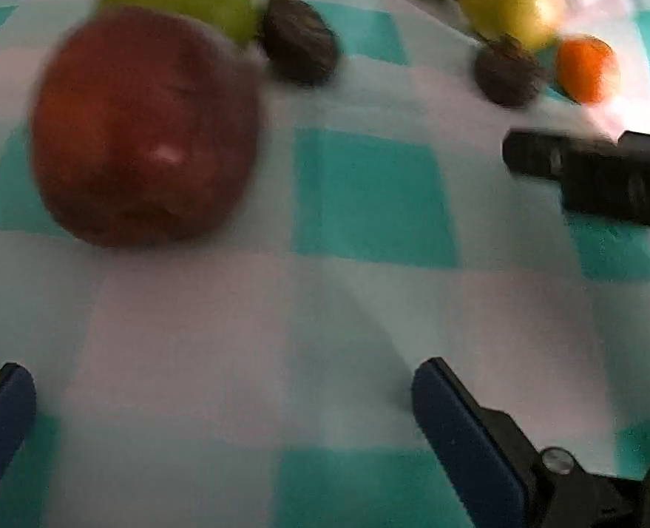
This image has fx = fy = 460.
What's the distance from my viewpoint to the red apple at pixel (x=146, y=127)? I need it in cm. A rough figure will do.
9

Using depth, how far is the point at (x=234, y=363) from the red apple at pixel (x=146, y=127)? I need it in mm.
65

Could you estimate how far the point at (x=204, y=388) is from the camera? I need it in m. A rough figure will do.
0.11

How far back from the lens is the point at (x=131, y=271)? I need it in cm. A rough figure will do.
13

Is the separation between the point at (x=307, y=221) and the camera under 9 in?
Yep

